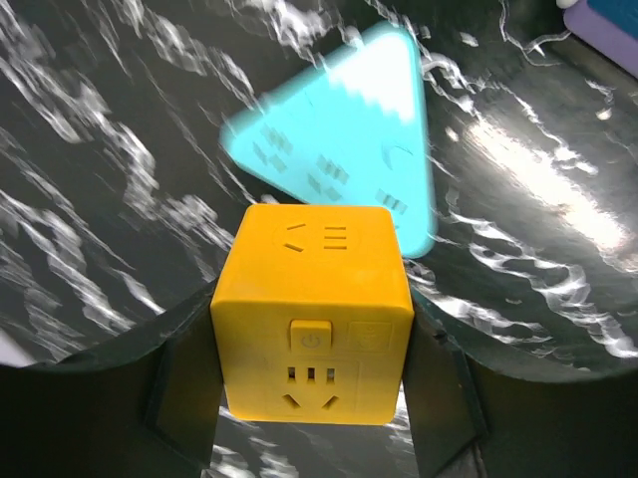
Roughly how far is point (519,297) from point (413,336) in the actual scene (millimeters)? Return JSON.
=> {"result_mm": 194}
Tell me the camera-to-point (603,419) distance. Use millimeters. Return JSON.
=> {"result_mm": 45}
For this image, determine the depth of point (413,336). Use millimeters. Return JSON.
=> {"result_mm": 116}
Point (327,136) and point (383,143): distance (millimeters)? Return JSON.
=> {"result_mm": 36}
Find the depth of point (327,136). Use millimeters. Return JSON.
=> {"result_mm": 247}
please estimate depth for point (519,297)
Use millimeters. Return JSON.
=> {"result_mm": 273}
